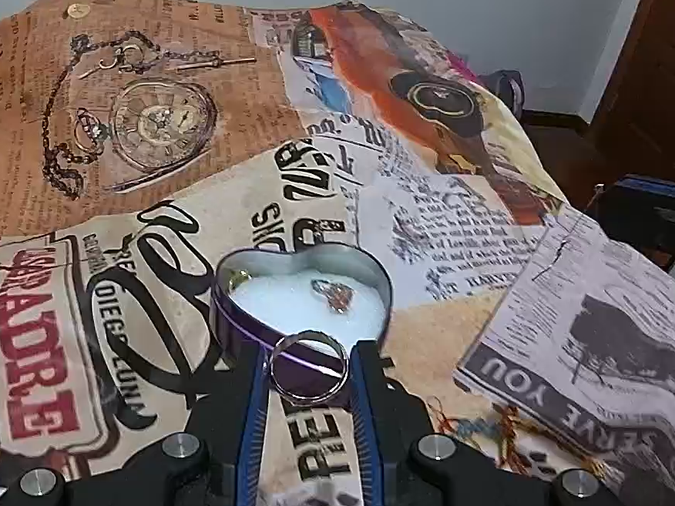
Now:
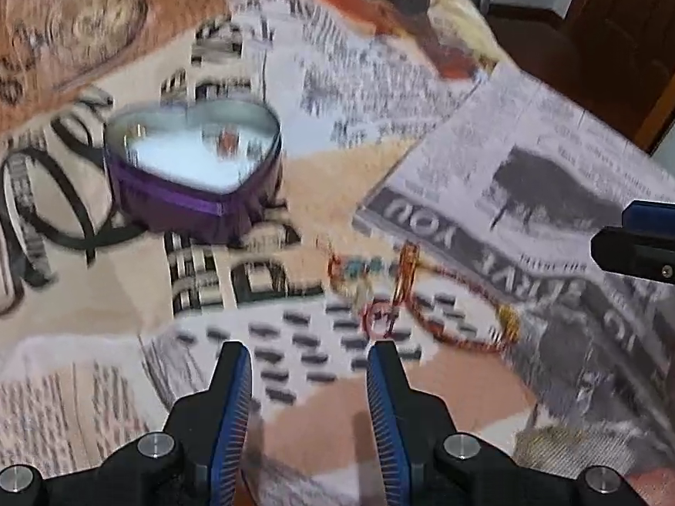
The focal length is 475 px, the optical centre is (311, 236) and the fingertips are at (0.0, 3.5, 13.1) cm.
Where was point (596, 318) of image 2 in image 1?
[664, 463]
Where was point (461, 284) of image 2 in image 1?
[552, 440]
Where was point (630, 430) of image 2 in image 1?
out of view
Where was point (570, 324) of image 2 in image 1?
[645, 472]
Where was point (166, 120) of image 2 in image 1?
[271, 263]
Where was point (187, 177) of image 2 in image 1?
[301, 331]
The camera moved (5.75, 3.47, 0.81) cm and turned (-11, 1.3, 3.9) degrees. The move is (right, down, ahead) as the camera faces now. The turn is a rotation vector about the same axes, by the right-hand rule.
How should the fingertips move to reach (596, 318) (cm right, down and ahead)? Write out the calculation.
Same point in image 1: (664, 463)
Lens distortion: too large to triangulate
Depth by eye ≈ 19.7 cm
Right of the camera ≈ 13.7 cm
Down from the camera ≈ 3.9 cm
From the fingertips = (right, down, depth) - fingertips = (13.7, 3.9, 19.7) - (0.0, 3.5, 13.1) = (13.7, 0.4, 6.6) cm
If I closed now, would that point be between the fingertips? no
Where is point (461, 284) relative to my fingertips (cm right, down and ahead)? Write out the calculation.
Same point in image 1: (552, 440)
Lens distortion: too large to triangulate
Depth by eye ≈ 23.0 cm
Right of the camera ≈ 7.6 cm
Down from the camera ≈ 2.4 cm
From the fingertips = (right, down, depth) - fingertips = (7.6, 2.4, 23.0) - (0.0, 3.5, 13.1) = (7.6, -1.1, 9.9) cm
If I closed now, would that point be between the fingertips? no
